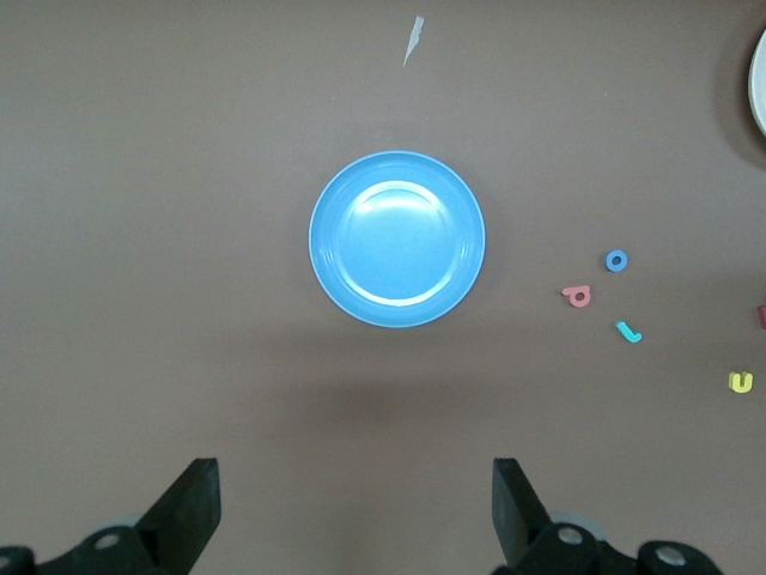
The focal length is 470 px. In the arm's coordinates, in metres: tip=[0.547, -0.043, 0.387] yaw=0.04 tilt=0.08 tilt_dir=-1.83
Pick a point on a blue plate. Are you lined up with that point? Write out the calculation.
Blue plate: at (397, 222)
Going straight down, the gripper lands at: (385, 293)
Gap right in the image: about 0.015 m
Gap up in the image: about 0.081 m
Image right, in the arm's axes = (cos(yaw), sin(yaw)) = (cos(0.04), sin(0.04)) = (0.999, 0.040)
Image up, in the arm's axes = (-sin(yaw), cos(yaw)) = (-0.040, 0.999)
Move = gap right * image right + gap up * image up = 0.015 * (0.999, 0.040) + 0.081 * (-0.040, 0.999) = (0.012, 0.082) m
Target = tip + move = (0.547, -0.043) + (0.012, 0.082) = (0.559, 0.039) m
Length of the move = sqrt(0.012^2 + 0.082^2) = 0.083 m
Lined up (within 0.02 m)? 0.083 >= 0.02, so no
